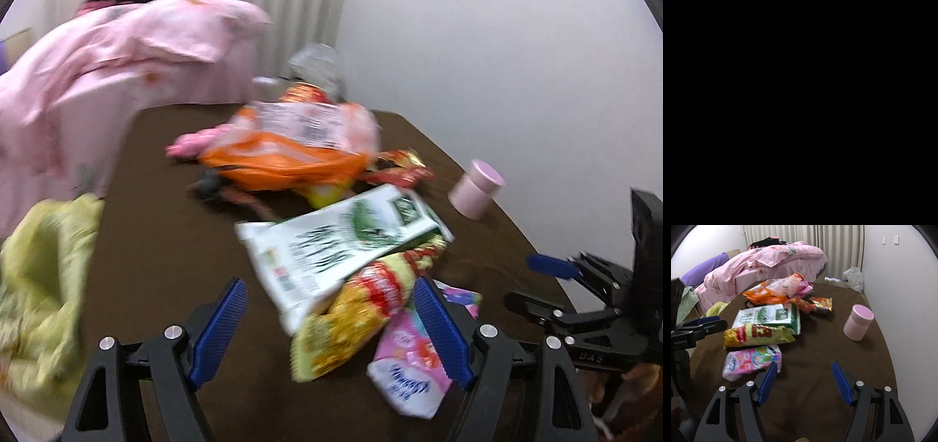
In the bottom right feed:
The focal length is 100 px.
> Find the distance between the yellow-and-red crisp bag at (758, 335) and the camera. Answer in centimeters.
The yellow-and-red crisp bag at (758, 335) sits about 16.9 centimeters away.
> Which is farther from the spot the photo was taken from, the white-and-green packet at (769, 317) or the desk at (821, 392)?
The more distant is the white-and-green packet.
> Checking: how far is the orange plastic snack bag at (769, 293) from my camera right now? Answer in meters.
Depth: 0.225 meters.
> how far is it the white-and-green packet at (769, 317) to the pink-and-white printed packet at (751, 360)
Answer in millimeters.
Estimated: 95 millimeters.
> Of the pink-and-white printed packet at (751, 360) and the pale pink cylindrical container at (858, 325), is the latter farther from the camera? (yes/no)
yes
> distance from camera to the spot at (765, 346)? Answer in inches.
Roughly 7.3 inches.
